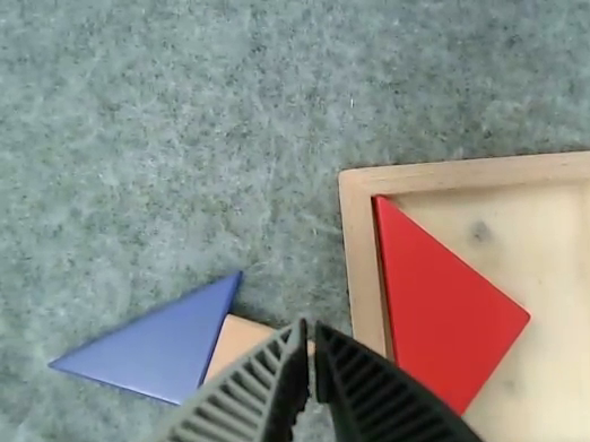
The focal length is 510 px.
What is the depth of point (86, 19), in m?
0.156
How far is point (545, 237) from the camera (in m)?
0.165
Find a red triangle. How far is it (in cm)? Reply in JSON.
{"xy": [441, 311], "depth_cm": 15.6}
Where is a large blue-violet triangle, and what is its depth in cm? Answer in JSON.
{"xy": [153, 345], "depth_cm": 15.1}
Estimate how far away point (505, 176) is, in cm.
16.0
